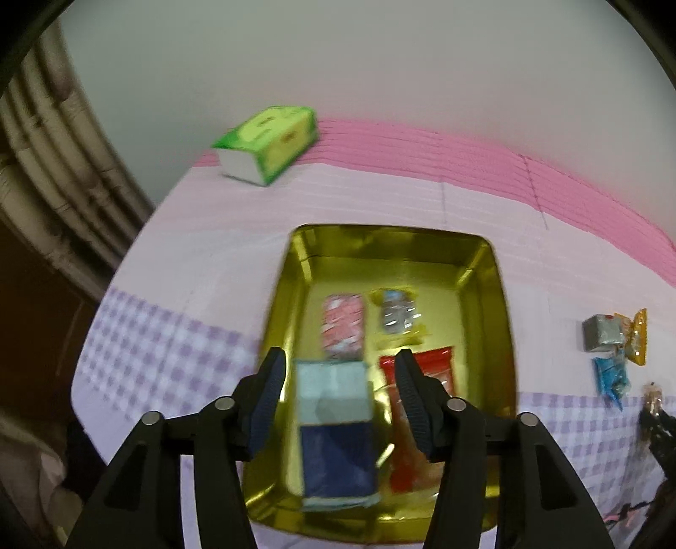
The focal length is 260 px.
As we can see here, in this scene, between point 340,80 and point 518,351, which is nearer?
point 518,351

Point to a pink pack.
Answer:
(343, 327)

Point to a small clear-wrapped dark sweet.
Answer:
[395, 315]

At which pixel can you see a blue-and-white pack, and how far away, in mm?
(334, 431), 164 mm

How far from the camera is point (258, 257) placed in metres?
0.26

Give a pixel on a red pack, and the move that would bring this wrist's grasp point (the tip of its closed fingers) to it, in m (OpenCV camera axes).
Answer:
[437,370], offset (0.076, 0.030, 0.054)

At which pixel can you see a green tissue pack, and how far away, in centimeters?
[271, 142], 28.6 centimeters

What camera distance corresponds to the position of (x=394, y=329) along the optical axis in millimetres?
194

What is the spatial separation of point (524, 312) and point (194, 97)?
681 millimetres

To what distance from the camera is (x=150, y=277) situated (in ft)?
0.87

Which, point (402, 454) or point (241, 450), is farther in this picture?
point (402, 454)

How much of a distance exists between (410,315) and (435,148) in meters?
0.29

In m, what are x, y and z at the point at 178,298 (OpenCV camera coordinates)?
(-0.176, 0.013, 0.246)

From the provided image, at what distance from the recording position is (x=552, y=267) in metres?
0.23

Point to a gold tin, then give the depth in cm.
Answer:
[296, 275], 22.5 cm

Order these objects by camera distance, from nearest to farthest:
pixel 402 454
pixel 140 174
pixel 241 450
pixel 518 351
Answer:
pixel 241 450, pixel 402 454, pixel 518 351, pixel 140 174

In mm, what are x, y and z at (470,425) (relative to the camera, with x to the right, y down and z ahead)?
(40, 42, 63)

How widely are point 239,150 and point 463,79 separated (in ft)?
1.14

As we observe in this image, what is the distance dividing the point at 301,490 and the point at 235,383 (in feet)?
0.34

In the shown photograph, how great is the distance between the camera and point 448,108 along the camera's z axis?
322 millimetres

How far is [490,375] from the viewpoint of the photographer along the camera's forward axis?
0.583ft

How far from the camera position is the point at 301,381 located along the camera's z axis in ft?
0.61

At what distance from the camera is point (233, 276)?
0.25 m
